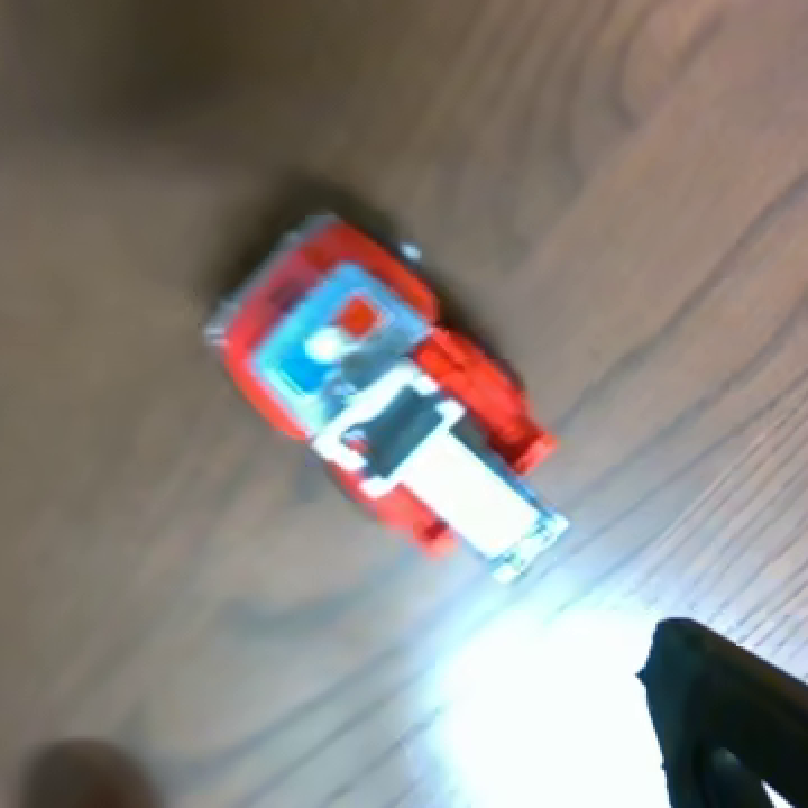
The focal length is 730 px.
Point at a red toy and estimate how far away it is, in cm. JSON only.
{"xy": [362, 380], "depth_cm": 17.8}
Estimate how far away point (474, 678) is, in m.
0.259
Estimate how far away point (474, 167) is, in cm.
23.9
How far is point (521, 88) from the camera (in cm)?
23.4
